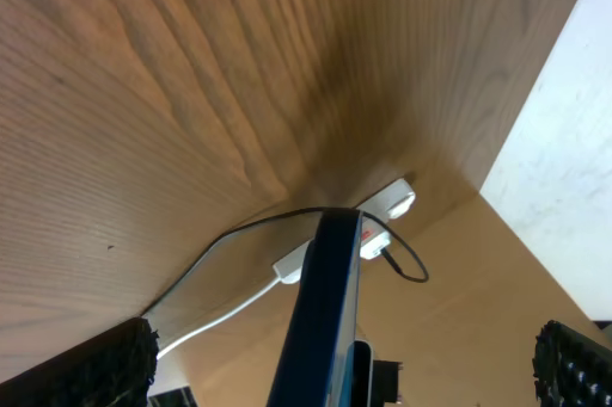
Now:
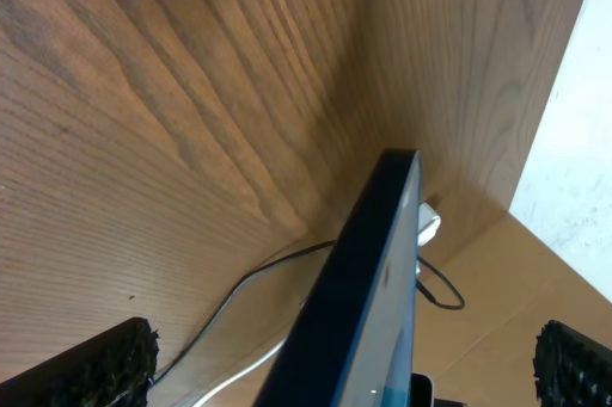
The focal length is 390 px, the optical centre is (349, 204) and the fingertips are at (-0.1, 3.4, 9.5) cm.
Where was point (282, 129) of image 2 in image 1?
[275, 98]
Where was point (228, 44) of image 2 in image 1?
[233, 11]
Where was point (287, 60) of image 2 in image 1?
[288, 31]
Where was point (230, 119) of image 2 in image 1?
[225, 84]
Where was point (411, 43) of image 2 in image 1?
[410, 25]
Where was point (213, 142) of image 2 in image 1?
[206, 105]
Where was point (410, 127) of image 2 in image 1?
[398, 104]
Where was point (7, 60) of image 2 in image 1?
[8, 6]
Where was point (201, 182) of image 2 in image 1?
[190, 142]
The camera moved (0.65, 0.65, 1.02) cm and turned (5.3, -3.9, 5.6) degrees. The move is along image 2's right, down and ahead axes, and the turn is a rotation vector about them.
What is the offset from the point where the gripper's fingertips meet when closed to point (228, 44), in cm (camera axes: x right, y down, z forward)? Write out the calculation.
Match in image 1: (233, 11)
Lens distortion: small
Without the rotation = (233, 11) rotated by (-5.3, 3.9, -5.6) degrees = (250, 67)
Disparity in y = 67 - 44 = 23 px
Pixels from centre = 67 - 204 = -137 px
Depth = (focal length × move down - pixels from centre × move ahead) / disparity = (390 × 0.65 - (-137) × 1.02) / 23 = (253.5 - (-139.74)) / 23 = 393.24 / 23 = 17.1 cm
Right of the camera = (x - centre x) × depth / focal length = (228 - 349) × 17.1 / 390 = -5.3 cm
Down from the camera = (y - centre y) × depth / focal length = (44 - 204) × 17.1 / 390 = -7.0 cm
Offset = (right, down, depth) - fingertips = (-5.3, -7.0, 17.1) - (-0.1, 3.4, 9.5) = (-5.2, -10.4, 7.6) cm
Would the fingertips close on that exact spot? no
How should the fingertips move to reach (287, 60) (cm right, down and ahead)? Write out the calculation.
Match in image 1: (288, 31)
Lens distortion: small
Without the rotation = (288, 31) rotated by (-5.3, 3.9, -5.6) degrees = (302, 79)
Disparity in y = 79 - 60 = 19 px
Pixels from centre = 79 - 204 = -125 px
Depth = (focal length × move down - pixels from centre × move ahead) / disparity = (390 × 0.65 - (-125) × 1.02) / 19 = (253.5 - (-127.5)) / 19 = 381 / 19 = 20.1 cm
Right of the camera = (x - centre x) × depth / focal length = (287 - 349) × 20.1 / 390 = -3.2 cm
Down from the camera = (y - centre y) × depth / focal length = (60 - 204) × 20.1 / 390 = -7.4 cm
Offset = (right, down, depth) - fingertips = (-3.2, -7.4, 20.1) - (-0.1, 3.4, 9.5) = (-3.1, -10.8, 10.6) cm
Would the fingertips close on that exact spot? no
